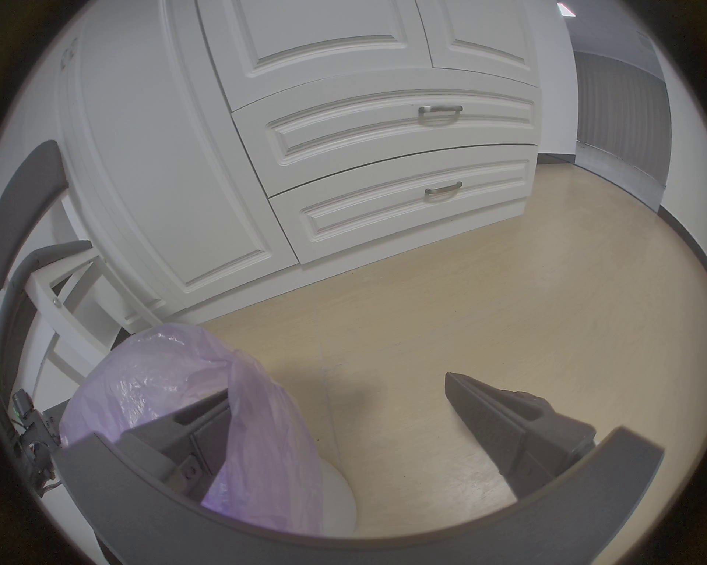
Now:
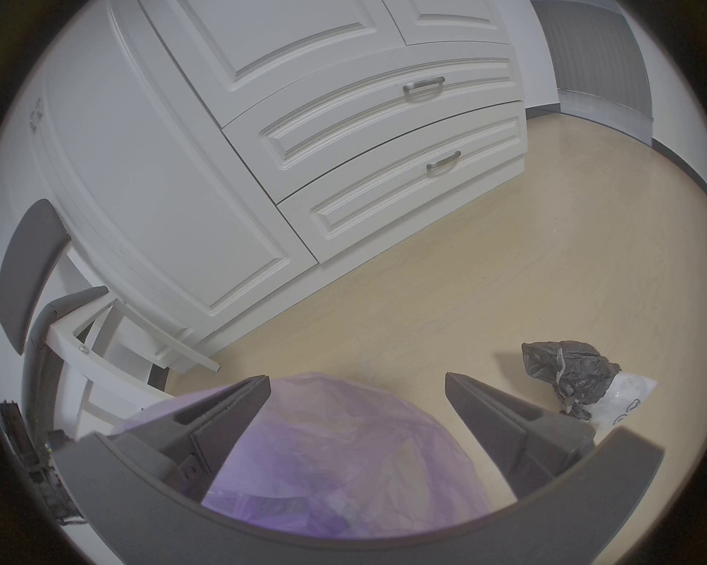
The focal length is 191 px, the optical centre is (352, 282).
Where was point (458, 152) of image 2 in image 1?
[460, 183]
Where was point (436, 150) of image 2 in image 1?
[438, 176]
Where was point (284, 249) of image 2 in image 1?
[268, 243]
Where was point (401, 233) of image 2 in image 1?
[388, 250]
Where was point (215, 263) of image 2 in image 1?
[199, 242]
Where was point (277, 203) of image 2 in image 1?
[270, 197]
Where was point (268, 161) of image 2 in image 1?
[270, 154]
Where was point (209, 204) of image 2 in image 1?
[203, 183]
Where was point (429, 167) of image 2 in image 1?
[427, 191]
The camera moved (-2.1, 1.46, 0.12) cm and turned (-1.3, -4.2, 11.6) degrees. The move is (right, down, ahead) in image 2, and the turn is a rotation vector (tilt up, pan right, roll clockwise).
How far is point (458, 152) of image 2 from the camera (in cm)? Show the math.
Match in image 1: (460, 183)
Lens distortion: too large to triangulate
Depth ~ 38.1 cm
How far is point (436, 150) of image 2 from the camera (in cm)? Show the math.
Match in image 1: (438, 176)
Lens distortion: too large to triangulate
Depth ~ 37.6 cm
